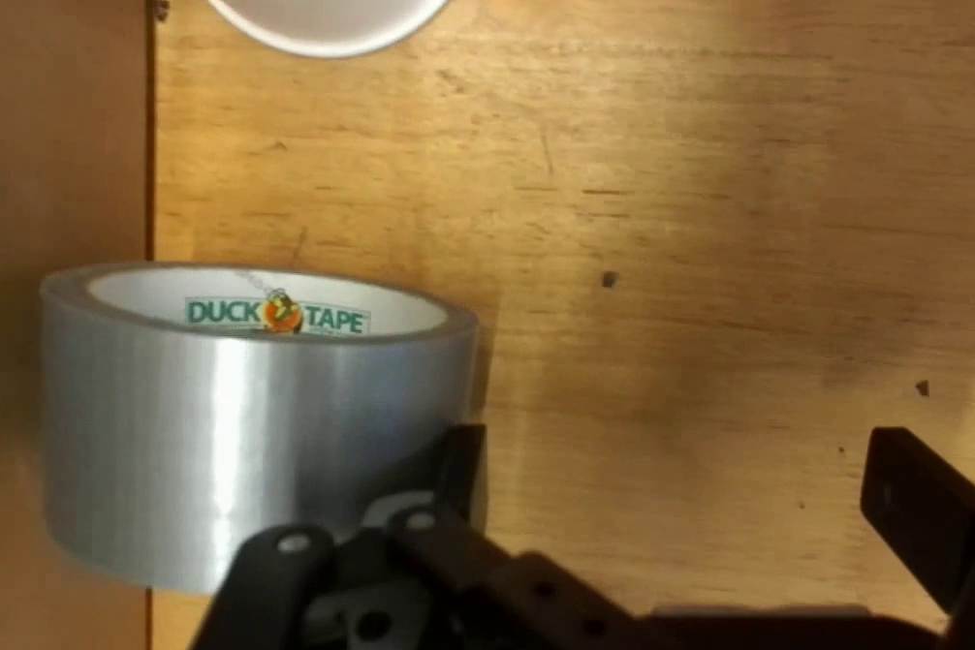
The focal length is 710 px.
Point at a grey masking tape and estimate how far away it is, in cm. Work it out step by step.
Position in the image: (255, 388)
Edge pixels: (43, 428), (447, 428)
Span in pixels = 447 - 43 = 404 px
Physical span ≈ 7.9 cm
Distance from the camera = focal length × physical span / span in pixels = 710 × 7.9 / 404 = 13.9 cm
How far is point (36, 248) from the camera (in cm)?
16.9
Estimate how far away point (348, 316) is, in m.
0.191
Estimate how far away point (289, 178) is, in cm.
20.4
